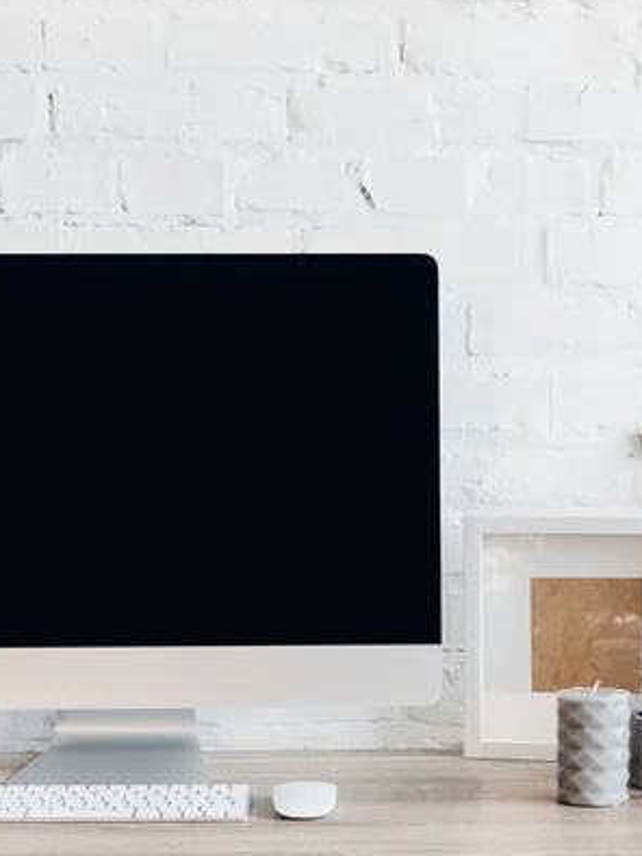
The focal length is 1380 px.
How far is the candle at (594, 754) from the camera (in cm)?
137.3
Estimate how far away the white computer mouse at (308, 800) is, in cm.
131.5
